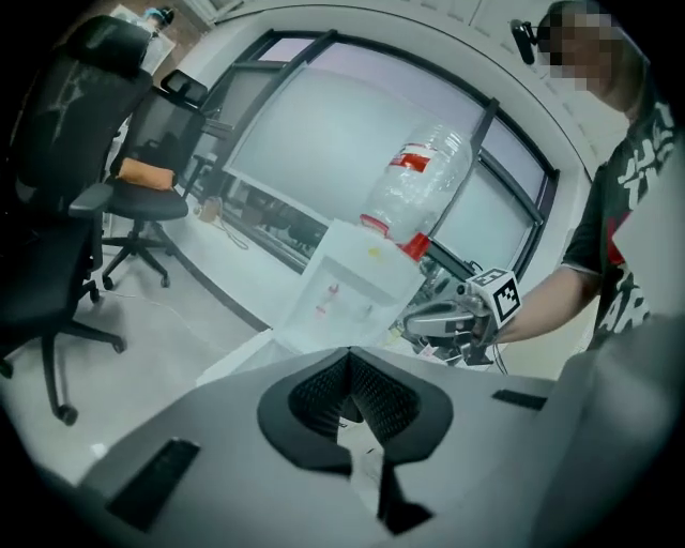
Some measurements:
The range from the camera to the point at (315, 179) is 105.8 cm.
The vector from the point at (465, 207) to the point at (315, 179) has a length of 109.7 cm.
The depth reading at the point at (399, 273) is 41.7 cm.
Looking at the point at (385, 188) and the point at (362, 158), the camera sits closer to the point at (385, 188).
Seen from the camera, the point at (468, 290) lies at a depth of 23.7 cm.
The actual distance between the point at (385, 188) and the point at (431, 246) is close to 71.2 cm.
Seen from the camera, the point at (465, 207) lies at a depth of 96.5 cm.
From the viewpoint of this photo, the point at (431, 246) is 99.0 cm away.
